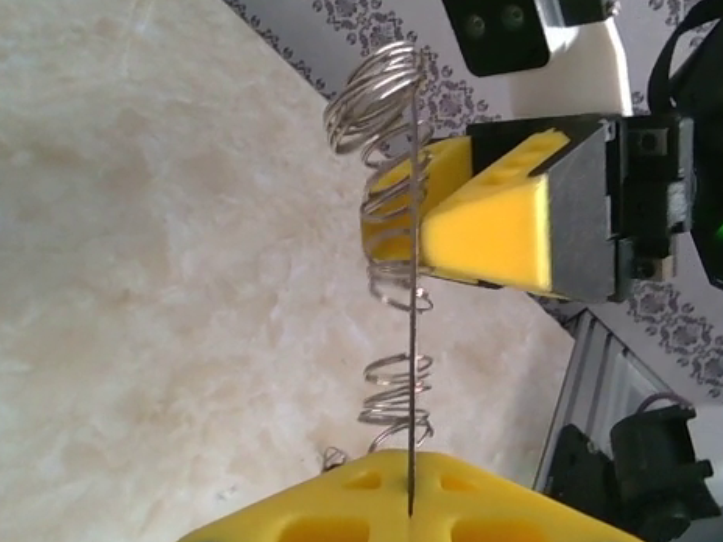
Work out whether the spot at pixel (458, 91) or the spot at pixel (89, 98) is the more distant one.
The spot at pixel (458, 91), it's more distant.
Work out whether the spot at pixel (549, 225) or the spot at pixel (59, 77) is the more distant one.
The spot at pixel (59, 77), it's more distant.
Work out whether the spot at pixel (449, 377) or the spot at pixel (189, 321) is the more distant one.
The spot at pixel (449, 377), it's more distant.
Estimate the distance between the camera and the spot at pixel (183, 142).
Somewhere near 0.56 m.
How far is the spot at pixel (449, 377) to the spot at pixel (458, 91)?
About 0.36 m.
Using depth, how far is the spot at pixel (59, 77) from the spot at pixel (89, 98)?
0.03 m or so.
